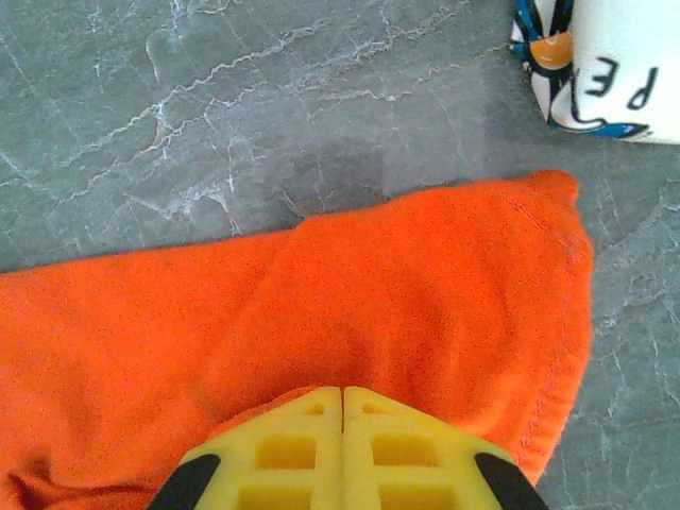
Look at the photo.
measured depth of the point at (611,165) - 14.0 cm
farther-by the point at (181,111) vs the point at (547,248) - 2.2 cm
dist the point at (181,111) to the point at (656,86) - 13.4 cm
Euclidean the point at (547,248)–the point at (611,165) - 5.3 cm
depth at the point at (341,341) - 11.7 cm
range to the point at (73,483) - 12.7 cm
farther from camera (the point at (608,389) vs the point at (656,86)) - the point at (608,389)
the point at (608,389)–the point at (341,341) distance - 11.1 cm
